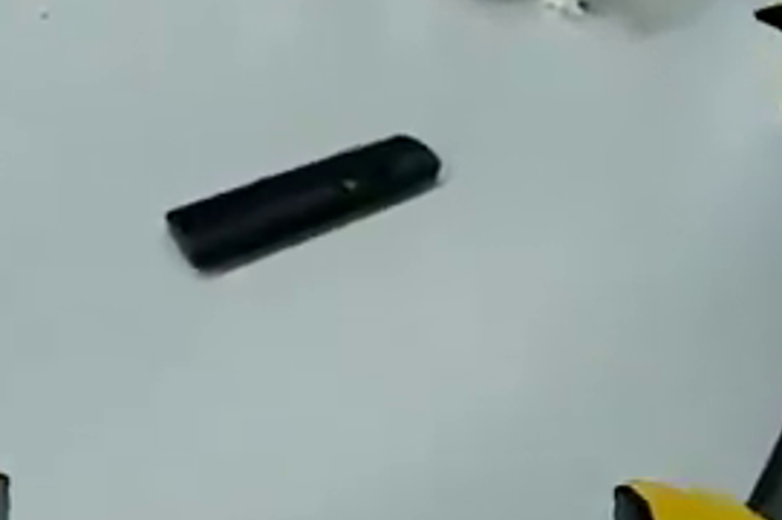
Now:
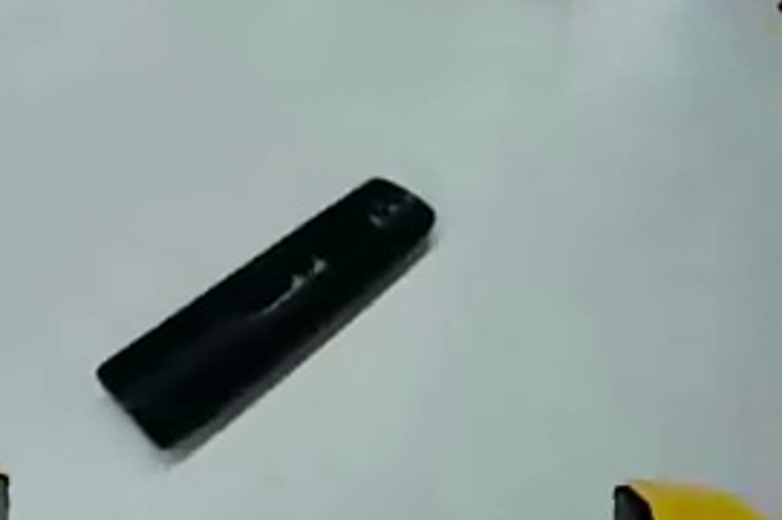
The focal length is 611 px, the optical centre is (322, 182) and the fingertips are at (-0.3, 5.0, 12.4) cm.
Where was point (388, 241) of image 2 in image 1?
[402, 174]
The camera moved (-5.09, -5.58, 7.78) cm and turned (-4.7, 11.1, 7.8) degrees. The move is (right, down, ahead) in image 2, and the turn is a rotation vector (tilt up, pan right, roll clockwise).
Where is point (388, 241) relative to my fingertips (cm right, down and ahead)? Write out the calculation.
In image 1: (402, 174)
Lens distortion: small
Without the rotation = (402, 174) rotated by (4.7, -11.1, -7.8) degrees = (278, 121)
Shift in y = 121 - 241 = -120 px
Pixels from centre = 121 - 182 = -61 px
Depth = (focal length × move down - pixels from centre × move ahead) / shift = (611 × (-5.58) - (-61) × 7.78) / (-120) = (-3409.38 - (-474.58)) / (-120) = -2934.8 / (-120) = 24.5 cm
Right of the camera = (x - centre x) × depth / focal length = (388 - 322) × 24.5 / 611 = 2.6 cm
Down from the camera = (y - centre y) × depth / focal length = (241 - 182) × 24.5 / 611 = 2.4 cm
Offset = (right, down, depth) - fingertips = (2.6, 2.4, 24.5) - (-0.3, 5.0, 12.4) = (2.9, -2.6, 12.1) cm
Between the fingers? no
